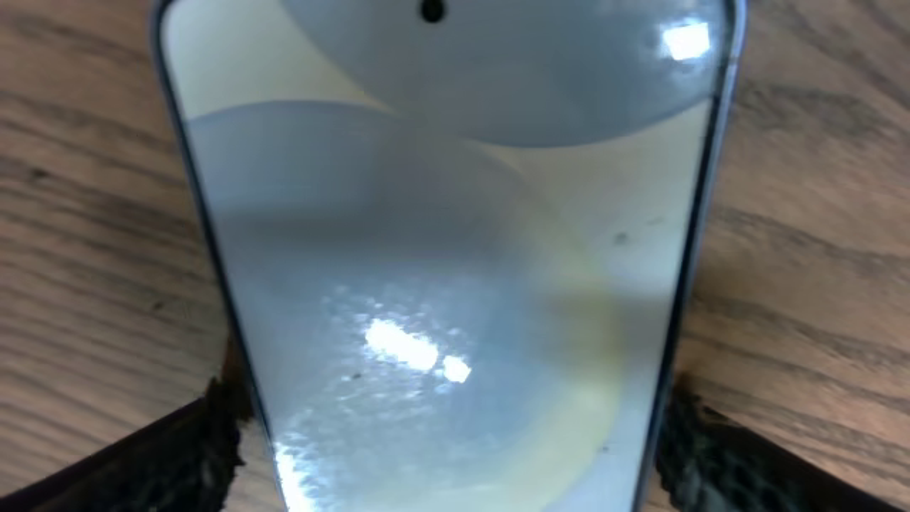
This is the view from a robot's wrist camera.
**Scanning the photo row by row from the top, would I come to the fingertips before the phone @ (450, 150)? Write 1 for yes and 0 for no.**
0

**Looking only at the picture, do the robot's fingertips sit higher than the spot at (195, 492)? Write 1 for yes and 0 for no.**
1

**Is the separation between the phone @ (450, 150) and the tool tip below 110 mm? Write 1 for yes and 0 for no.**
1

